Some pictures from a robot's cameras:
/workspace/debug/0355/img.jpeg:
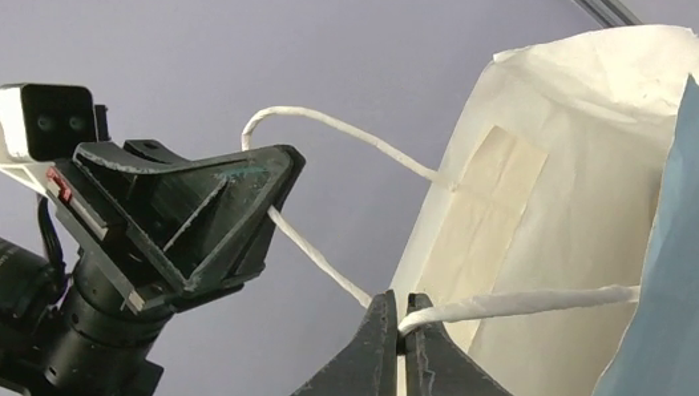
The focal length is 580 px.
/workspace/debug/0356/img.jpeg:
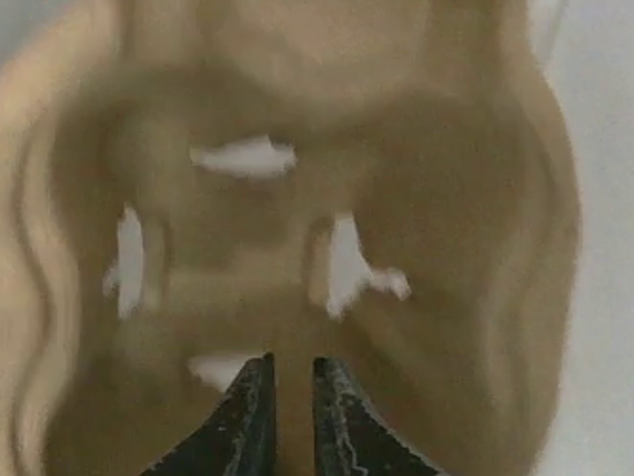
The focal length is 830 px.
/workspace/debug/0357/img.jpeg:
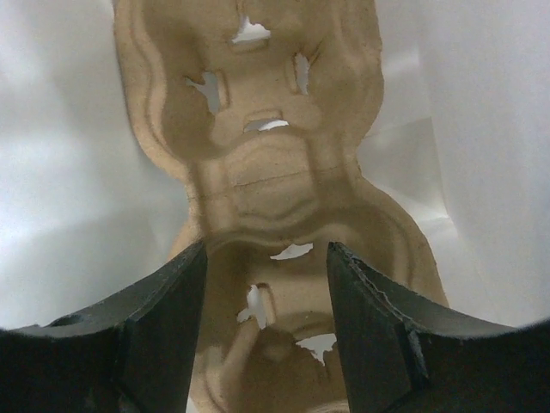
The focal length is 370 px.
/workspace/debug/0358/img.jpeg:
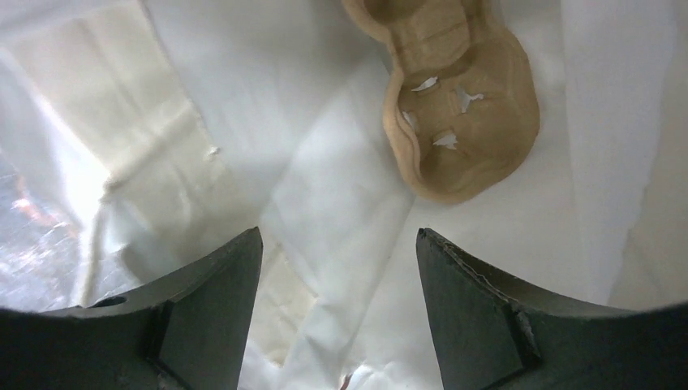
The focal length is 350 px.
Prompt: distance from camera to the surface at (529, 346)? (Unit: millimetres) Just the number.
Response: 60

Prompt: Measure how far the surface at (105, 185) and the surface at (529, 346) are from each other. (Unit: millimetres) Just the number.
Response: 264

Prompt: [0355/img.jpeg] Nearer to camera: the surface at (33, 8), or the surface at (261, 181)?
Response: surface at (261, 181)

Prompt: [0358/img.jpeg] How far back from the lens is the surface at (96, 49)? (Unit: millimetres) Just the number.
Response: 222

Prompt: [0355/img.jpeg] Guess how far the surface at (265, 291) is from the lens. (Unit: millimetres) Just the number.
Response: 762

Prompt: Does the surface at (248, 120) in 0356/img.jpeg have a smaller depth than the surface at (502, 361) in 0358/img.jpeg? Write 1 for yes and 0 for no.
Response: 0

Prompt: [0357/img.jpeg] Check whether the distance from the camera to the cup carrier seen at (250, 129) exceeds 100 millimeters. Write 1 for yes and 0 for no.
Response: 1

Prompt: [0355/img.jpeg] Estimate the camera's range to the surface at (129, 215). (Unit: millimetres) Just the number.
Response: 299

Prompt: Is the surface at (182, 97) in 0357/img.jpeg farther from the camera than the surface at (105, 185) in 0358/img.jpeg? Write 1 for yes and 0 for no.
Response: 0

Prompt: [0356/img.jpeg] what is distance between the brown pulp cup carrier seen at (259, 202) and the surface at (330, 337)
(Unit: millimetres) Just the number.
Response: 33

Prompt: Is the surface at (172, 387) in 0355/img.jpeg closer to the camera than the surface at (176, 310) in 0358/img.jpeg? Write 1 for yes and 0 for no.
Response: 0

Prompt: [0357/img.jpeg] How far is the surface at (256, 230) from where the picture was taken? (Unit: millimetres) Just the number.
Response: 141

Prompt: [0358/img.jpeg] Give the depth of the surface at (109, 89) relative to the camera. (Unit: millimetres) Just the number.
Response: 229

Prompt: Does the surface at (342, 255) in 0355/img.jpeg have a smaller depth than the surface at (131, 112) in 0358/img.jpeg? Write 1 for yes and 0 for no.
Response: 0

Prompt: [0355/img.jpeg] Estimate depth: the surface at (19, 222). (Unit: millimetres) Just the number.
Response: 696

